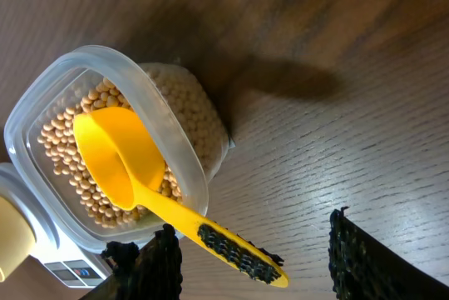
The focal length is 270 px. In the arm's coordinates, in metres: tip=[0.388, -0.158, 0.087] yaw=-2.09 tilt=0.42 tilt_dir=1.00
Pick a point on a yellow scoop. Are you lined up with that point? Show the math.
Yellow scoop: at (119, 151)
Where the gripper would land: (308, 147)
Gap right in the image: about -0.086 m
Gap up in the image: about 0.010 m
Image right, in the arm's axes = (cos(yaw), sin(yaw)) = (cos(-2.09), sin(-2.09)) = (-0.496, -0.868)
Image up, in the arm's axes = (-sin(yaw), cos(yaw)) = (0.868, -0.496)
Move = gap right * image right + gap up * image up = -0.086 * (-0.496, -0.868) + 0.010 * (0.868, -0.496) = (0.051, 0.070) m
Goal = tip + move = (0.388, -0.158) + (0.051, 0.070) = (0.439, -0.088) m
Length of the move = sqrt(0.051^2 + 0.070^2) = 0.087 m
Lined up (within 0.02 m)? 0.087 >= 0.02, so no
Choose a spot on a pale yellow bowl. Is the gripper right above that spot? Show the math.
Pale yellow bowl: at (8, 238)
Where the gripper would land: (308, 147)
Gap right in the image: about -0.323 m
Gap up in the image: about -0.154 m
Image right, in the arm's axes = (cos(yaw), sin(yaw)) = (cos(-2.09), sin(-2.09)) = (-0.496, -0.868)
Image up, in the arm's axes = (-sin(yaw), cos(yaw)) = (0.868, -0.496)
Move = gap right * image right + gap up * image up = -0.323 * (-0.496, -0.868) + (-0.154) * (0.868, -0.496) = (0.027, 0.357) m
Goal = tip + move = (0.388, -0.158) + (0.027, 0.357) = (0.415, 0.199) m
Length of the move = sqrt(0.027^2 + 0.357^2) = 0.358 m
Lined up (within 0.02 m)? 0.358 >= 0.02, so no
